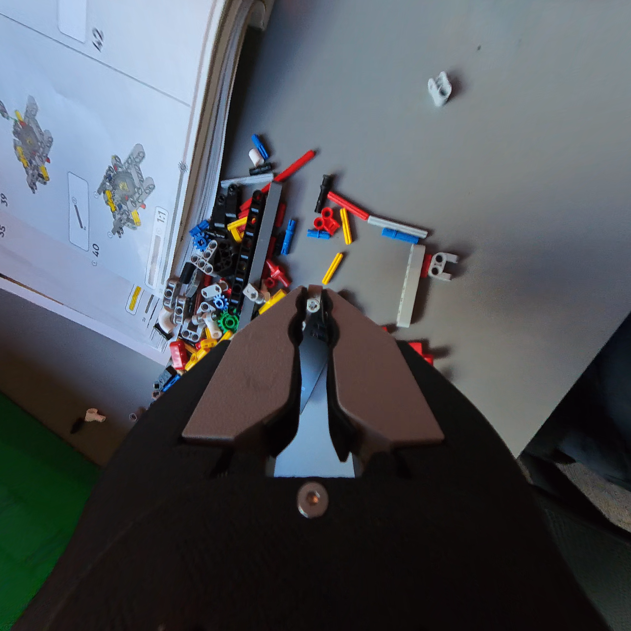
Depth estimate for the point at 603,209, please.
16 centimetres
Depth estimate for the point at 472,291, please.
18 centimetres
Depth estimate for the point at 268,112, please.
18 centimetres
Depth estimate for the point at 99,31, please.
15 centimetres
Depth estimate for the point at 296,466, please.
22 centimetres
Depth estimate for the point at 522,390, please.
18 centimetres
